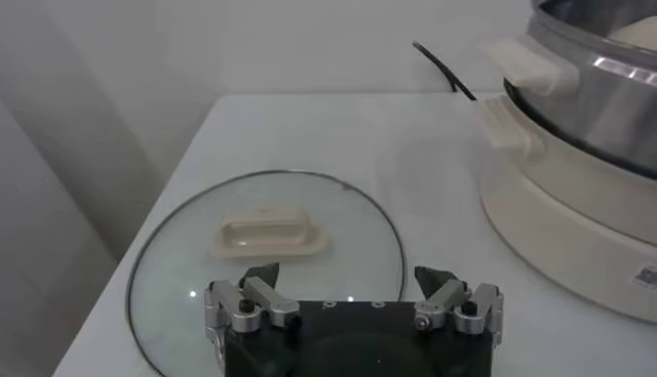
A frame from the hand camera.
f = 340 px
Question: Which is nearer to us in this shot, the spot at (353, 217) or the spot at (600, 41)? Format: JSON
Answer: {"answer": "spot at (600, 41)"}

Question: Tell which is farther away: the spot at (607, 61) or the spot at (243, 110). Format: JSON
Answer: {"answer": "spot at (243, 110)"}

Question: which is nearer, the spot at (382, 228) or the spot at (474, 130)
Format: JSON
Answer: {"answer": "spot at (382, 228)"}

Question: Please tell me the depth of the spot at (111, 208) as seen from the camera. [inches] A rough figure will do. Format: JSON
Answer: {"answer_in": 32}

